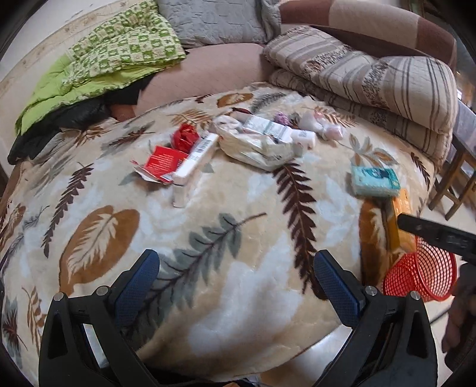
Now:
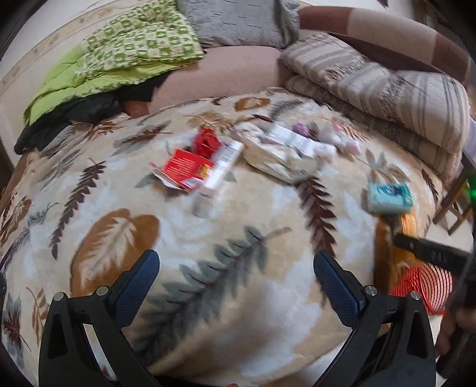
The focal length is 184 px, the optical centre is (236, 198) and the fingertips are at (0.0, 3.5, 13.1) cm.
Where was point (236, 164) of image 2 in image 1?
[213, 155]
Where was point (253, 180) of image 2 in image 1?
[230, 170]
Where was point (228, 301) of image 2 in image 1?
[202, 288]
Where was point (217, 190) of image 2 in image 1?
[194, 181]
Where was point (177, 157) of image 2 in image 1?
[158, 154]
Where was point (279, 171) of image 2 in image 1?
[256, 159]
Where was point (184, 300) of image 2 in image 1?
[160, 287]
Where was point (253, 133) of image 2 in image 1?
[231, 125]
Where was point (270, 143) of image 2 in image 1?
[246, 133]
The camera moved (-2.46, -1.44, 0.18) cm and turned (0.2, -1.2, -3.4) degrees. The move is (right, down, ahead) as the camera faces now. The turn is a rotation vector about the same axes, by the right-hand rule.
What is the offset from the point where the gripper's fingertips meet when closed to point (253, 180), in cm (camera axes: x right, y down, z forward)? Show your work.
In image 1: (230, 170)
Lens distortion: small
Without the rotation = (230, 170) rotated by (-0.2, 1.2, 3.4) degrees = (236, 170)
Shift in x = 236 − 253 = -17 px
Pixels from centre = 236 − 236 = 0 px
Depth = (focal length × move right − pixels from centre × move ahead) / shift = (184 × (-2.46) − 0 × 0.18) / (-17) = (-452.64 − 0) / (-17) = -452.64 / (-17) = 26.6 cm
Right of the camera ≈ 2.3 cm
Down from the camera ≈ -2.5 cm
Offset = (right, down, depth) − fingertips = (2.3, -2.5, 26.6) − (0.0, 3.5, 13.1) = (2.3, -6.0, 13.5) cm
Between the fingers? no
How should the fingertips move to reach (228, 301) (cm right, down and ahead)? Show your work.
In image 1: (202, 288)
Lens distortion: too large to triangulate
Estimated depth ≈ 14.7 cm
Right of the camera ≈ -0.7 cm
Down from the camera ≈ 9.4 cm
Offset = (right, down, depth) − fingertips = (-0.7, 9.4, 14.7) − (0.0, 3.5, 13.1) = (-0.7, 5.9, 1.6) cm
Between the fingers? no
